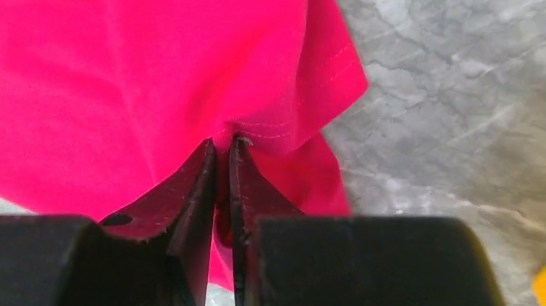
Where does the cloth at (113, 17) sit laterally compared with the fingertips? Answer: left 4.7 centimeters
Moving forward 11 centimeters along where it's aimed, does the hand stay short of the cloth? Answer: no
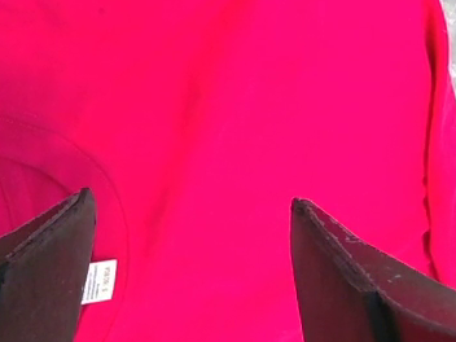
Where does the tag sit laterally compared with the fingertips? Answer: left 5.7 centimeters
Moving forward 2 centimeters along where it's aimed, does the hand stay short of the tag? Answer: yes
